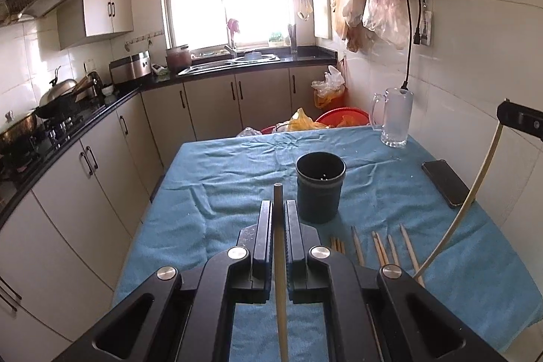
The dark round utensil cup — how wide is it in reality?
70 millimetres.
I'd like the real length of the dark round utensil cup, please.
124 millimetres.
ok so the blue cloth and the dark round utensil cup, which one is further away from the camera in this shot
The blue cloth.
